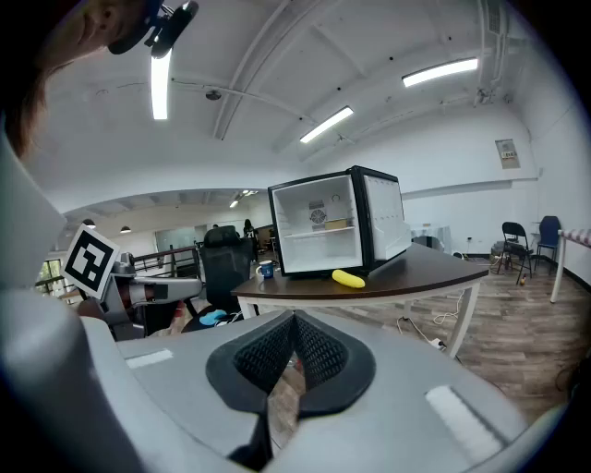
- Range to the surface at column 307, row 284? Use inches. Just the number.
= 24.9
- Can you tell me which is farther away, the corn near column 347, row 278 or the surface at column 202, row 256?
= surface at column 202, row 256
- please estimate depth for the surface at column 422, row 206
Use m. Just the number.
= 2.373
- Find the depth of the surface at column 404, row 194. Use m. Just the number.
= 2.623
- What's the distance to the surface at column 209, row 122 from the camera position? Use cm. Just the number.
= 211.2
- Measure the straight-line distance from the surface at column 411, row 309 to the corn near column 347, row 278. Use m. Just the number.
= 1.422
